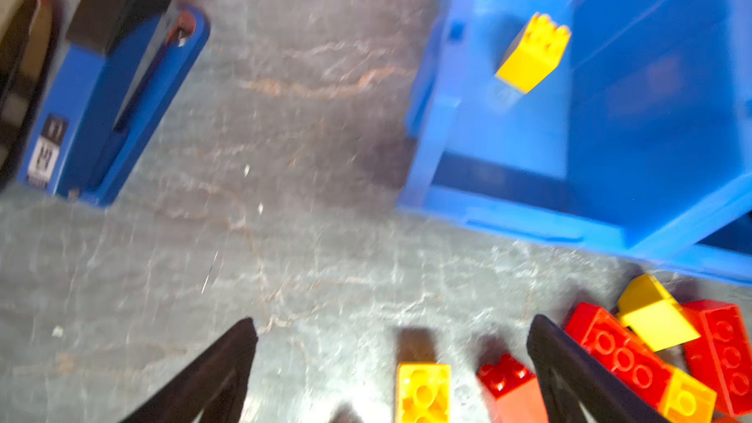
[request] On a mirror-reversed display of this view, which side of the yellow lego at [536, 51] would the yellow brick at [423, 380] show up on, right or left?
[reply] right
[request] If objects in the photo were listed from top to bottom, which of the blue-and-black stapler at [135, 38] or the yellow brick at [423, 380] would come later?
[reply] the yellow brick
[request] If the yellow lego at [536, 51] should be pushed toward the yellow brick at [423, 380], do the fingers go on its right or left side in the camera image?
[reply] right
